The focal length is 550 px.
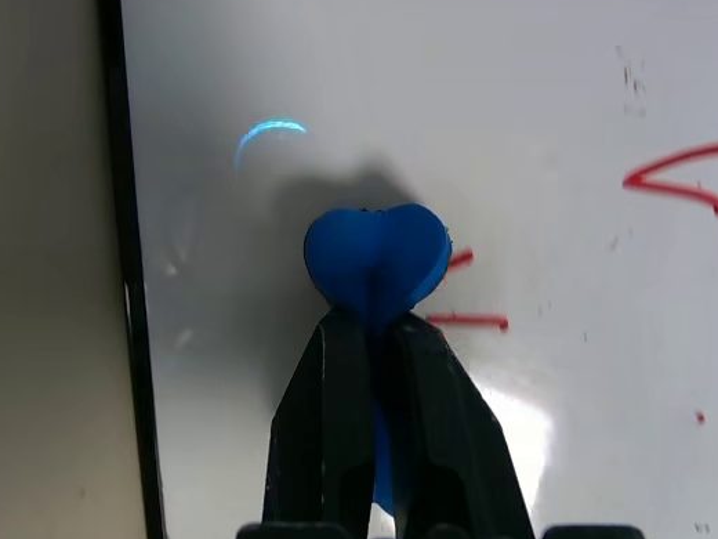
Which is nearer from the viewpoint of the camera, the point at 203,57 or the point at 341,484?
the point at 341,484

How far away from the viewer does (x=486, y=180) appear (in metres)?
0.137

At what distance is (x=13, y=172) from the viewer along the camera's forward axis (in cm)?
10.7

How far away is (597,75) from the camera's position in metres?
0.137

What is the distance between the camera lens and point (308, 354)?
4.06 inches

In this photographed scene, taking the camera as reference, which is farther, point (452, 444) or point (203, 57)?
point (203, 57)

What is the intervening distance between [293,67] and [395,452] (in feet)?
0.291

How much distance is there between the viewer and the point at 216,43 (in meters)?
0.125

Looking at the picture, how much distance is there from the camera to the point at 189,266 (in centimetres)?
13.0

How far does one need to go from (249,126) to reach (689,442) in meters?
0.145

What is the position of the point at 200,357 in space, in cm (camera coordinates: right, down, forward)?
(-4.0, 2.2, 13.3)

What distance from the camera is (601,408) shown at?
0.148 meters

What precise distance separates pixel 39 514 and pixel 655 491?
158 mm

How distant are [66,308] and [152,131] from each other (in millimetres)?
45

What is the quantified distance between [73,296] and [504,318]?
10.5cm

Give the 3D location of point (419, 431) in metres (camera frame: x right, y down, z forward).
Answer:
(0.009, 0.026, 0.085)

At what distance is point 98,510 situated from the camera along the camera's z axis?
12.5 cm

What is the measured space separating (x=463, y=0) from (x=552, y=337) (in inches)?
3.40

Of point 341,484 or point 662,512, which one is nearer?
point 341,484

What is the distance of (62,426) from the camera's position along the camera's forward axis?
117mm

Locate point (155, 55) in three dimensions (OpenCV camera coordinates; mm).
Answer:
(-47, -49, 123)
